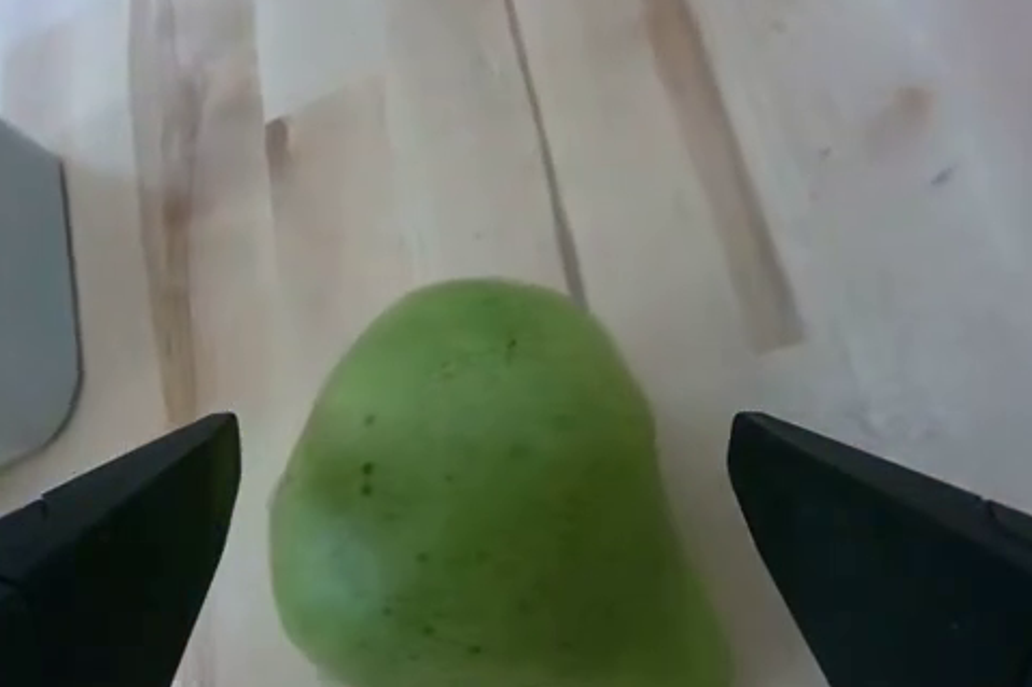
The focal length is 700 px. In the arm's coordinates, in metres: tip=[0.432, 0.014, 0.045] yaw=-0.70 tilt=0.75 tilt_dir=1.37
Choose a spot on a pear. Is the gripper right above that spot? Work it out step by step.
Pear: at (483, 485)
Going straight down, the gripper lands at: (490, 438)
Gap right in the picture: about 0.000 m
Gap up in the picture: about -0.008 m
Picture right, in the arm's axes = (cos(yaw), sin(yaw)) = (cos(-0.70), sin(-0.70)) = (0.765, -0.644)
Picture up, in the arm's axes = (-sin(yaw), cos(yaw)) = (0.644, 0.765)
Move = gap right * picture right + gap up * picture up = 0.000 * (0.765, -0.644) + (-0.008) * (0.644, 0.765) = (-0.005, -0.006) m
Goal = tip + move = (0.432, 0.014) + (-0.005, -0.006) = (0.427, 0.008) m
Length of the move = sqrt((-0.005)^2 + (-0.006)^2) = 0.008 m
Lined up (within 0.02 m)? 0.008 < 0.02, so yes
